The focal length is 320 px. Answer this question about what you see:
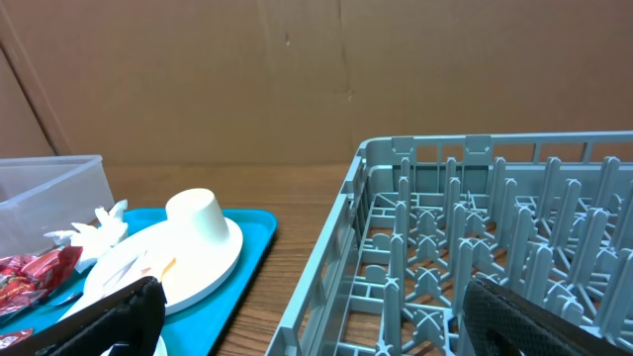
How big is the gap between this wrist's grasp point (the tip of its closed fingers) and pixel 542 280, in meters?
0.255

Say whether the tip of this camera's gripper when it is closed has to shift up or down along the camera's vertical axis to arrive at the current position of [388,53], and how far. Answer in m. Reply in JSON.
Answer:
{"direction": "up", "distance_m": 0.241}

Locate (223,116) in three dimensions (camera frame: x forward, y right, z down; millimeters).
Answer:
(676, -191, -127)

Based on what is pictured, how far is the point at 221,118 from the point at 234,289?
1.384 ft

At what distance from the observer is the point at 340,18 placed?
0.532 m

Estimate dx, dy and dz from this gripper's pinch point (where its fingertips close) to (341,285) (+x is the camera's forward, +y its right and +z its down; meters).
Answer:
(0.187, 0.025, 0.061)

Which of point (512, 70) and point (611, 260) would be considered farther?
point (512, 70)

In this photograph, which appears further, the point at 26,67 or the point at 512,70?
the point at 26,67

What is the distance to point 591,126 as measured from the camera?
0.506 m

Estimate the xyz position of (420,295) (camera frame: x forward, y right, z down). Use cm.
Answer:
(29.7, 10.0, 11.0)

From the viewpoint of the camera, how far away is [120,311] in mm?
74

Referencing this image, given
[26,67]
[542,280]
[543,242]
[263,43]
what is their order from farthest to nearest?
[26,67] > [263,43] > [543,242] > [542,280]

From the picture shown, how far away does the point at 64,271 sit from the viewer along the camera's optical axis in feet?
1.295

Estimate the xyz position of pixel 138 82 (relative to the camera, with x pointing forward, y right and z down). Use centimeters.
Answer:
(69.3, -38.0, -20.5)

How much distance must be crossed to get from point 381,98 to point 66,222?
1.845ft

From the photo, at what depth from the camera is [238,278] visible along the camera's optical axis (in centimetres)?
37.0

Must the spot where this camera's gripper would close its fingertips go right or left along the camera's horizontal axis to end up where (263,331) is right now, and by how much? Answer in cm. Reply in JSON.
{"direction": "left", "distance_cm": 4.8}

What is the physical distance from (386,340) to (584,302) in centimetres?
18.0

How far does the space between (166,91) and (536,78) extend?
69.0cm

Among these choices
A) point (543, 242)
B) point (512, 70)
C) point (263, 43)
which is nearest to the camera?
point (543, 242)

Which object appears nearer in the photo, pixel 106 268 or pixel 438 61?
pixel 106 268

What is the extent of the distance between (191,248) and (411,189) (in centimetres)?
30.5

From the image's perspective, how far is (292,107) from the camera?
625mm

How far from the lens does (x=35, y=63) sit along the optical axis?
742 millimetres

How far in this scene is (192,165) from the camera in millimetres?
754

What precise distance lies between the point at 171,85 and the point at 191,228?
1.395ft

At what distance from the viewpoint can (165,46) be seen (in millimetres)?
638
